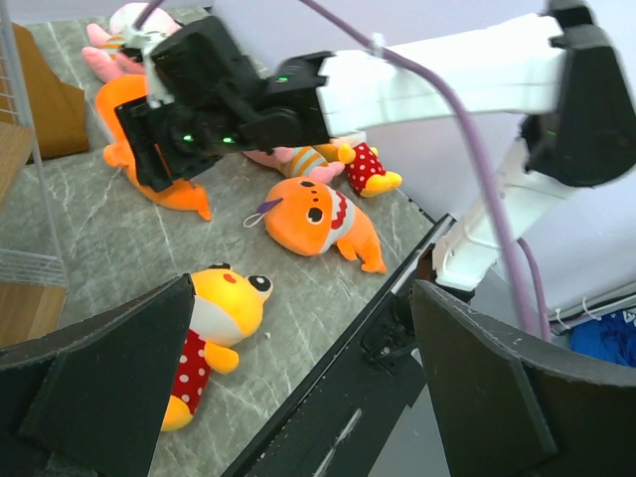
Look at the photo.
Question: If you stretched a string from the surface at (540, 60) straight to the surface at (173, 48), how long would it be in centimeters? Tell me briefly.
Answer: Taking depth into account, the surface at (540, 60) and the surface at (173, 48) are 28.2 cm apart.

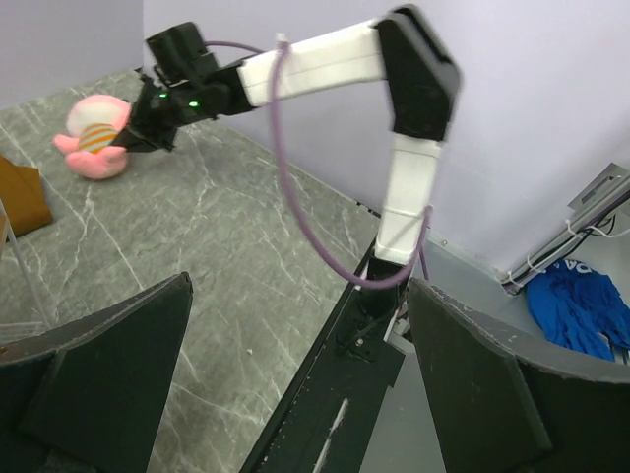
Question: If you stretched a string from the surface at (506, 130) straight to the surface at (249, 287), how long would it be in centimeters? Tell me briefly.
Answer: Taking depth into account, the surface at (506, 130) and the surface at (249, 287) are 52.5 cm apart.

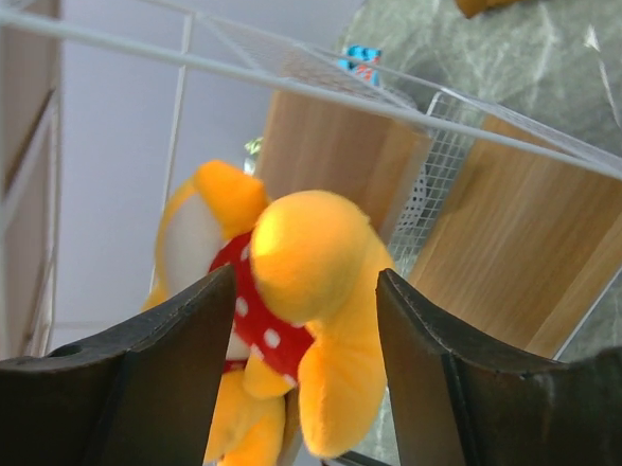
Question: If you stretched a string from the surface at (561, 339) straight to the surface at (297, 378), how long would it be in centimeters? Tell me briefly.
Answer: Taking depth into account, the surface at (561, 339) and the surface at (297, 378) are 29.5 cm apart.

